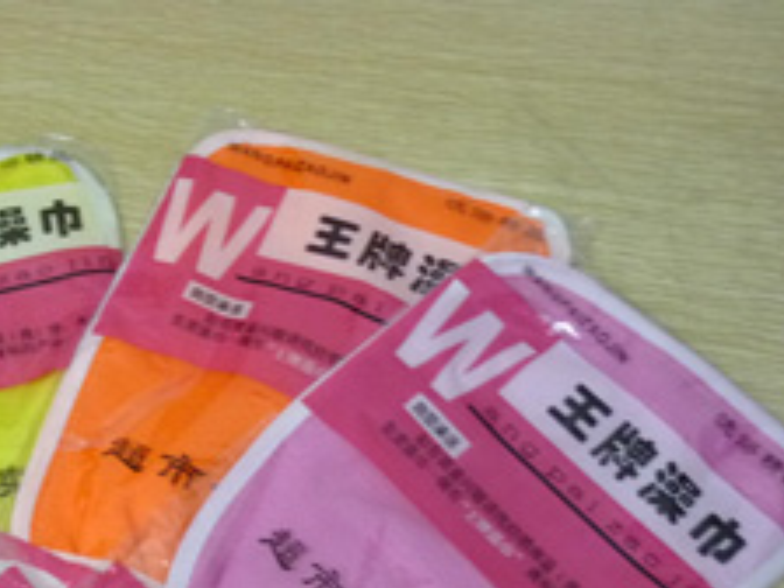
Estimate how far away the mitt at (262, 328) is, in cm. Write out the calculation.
Opposite edges: (20, 538), (468, 188)
Physical size ≈ 19.5 cm
Size in the image = sqrt((468 - 20)^2 + (538 - 188)^2) = 569 px
Focal length ≈ 1820 px
Depth = focal length * physical size / size in the image = 1820 * 19.5 / 569 = 62.4 cm
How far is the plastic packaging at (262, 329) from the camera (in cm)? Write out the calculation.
Opposite edges: (13, 533), (452, 184)
Physical size ≈ 19.2 cm
Size in the image = sqrt((452 - 13)^2 + (533 - 184)^2) = 561 px
Depth = focal length * physical size / size in the image = 1820 * 19.2 / 561 = 62.3 cm
